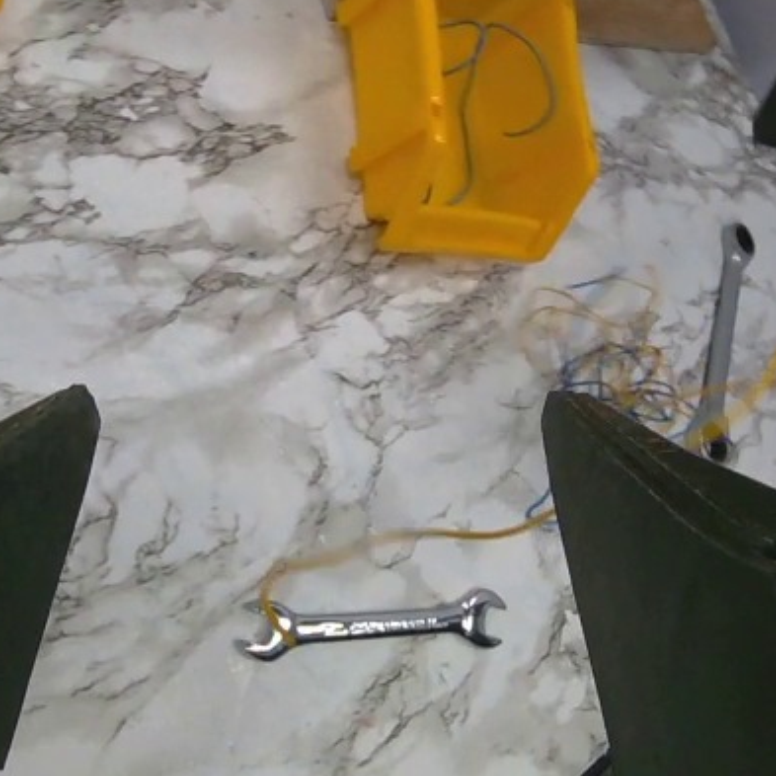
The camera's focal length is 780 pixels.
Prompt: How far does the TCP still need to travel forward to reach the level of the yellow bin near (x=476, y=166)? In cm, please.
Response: 30.5 centimeters more.

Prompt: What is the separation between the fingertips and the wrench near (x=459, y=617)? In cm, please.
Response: The fingertips are 28.5 centimeters from the wrench near (x=459, y=617).

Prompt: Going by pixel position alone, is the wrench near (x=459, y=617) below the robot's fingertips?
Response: Yes.

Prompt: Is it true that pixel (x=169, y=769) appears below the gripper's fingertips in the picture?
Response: Yes.

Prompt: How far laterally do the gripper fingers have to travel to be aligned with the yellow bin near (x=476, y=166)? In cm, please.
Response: My estimate is 8.2 centimeters to the right.

